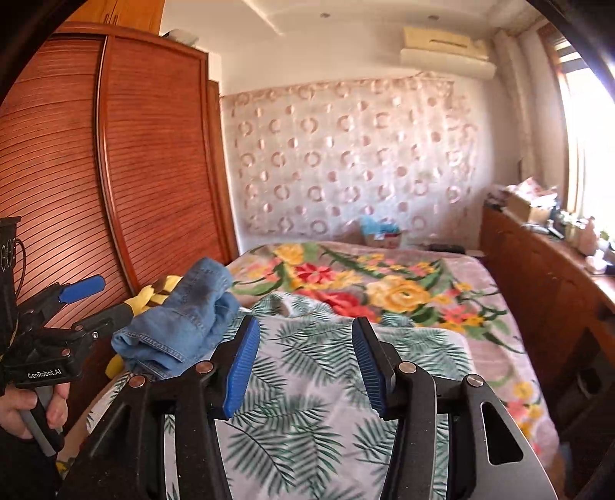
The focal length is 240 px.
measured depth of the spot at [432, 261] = 1.29 meters
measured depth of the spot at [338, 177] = 2.02 meters
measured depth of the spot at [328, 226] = 2.21 meters
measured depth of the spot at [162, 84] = 0.72 meters
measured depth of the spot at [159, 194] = 0.88 meters
